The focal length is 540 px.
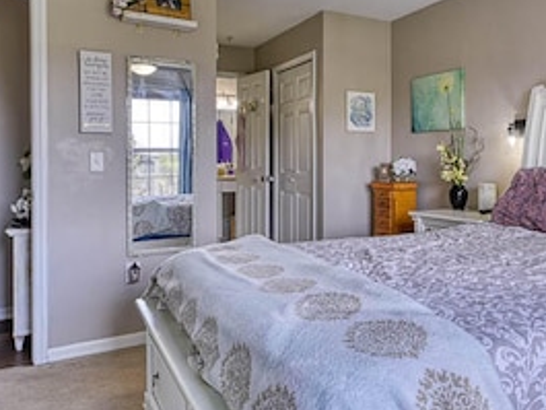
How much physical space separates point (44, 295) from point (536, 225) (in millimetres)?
2832

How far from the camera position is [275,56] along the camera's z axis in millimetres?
5967

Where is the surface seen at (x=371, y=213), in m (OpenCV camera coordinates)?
(0.96, 0.07, 5.01)

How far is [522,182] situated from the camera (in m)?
2.88

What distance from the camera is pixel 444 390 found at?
988 mm

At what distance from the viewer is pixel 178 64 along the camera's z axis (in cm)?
373

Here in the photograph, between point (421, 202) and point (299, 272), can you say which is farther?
point (421, 202)

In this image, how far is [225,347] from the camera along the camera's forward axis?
1.42m

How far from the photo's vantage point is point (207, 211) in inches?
154

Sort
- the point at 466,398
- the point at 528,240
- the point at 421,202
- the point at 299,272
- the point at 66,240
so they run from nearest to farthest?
the point at 466,398
the point at 299,272
the point at 528,240
the point at 66,240
the point at 421,202

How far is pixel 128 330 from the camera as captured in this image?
3781mm

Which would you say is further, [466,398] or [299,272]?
[299,272]

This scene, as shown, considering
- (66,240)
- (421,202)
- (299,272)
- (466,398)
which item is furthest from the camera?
(421,202)

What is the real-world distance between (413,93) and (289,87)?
4.72 ft

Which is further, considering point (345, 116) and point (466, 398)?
point (345, 116)

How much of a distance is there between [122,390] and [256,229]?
3464 mm

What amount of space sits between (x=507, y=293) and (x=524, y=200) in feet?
5.11

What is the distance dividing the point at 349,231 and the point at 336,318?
372 centimetres

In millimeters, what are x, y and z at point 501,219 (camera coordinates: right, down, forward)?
(1303, 86, 2858)

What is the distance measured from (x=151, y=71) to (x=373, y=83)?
213cm

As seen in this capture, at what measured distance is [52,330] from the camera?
360 cm

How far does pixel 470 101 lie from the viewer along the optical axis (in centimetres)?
394

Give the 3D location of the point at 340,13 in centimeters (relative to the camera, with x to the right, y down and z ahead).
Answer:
(64, -176, 478)
